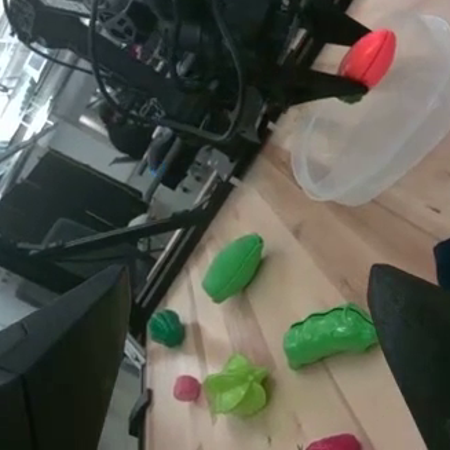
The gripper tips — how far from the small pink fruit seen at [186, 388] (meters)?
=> 0.42 meters
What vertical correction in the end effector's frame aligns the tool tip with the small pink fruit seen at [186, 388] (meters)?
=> 0.30 meters down
